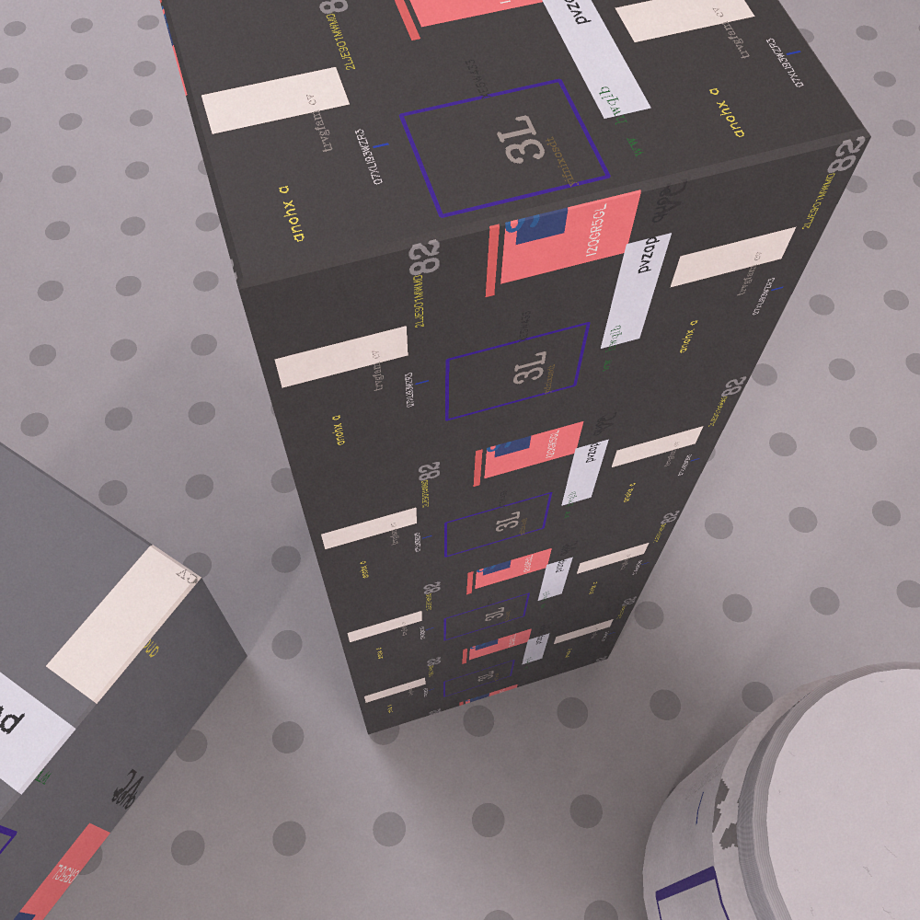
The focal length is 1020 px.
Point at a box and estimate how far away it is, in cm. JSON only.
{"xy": [505, 293], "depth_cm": 12.0}
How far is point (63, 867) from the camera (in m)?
0.258
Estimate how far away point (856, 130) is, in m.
0.115
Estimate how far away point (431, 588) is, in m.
0.200
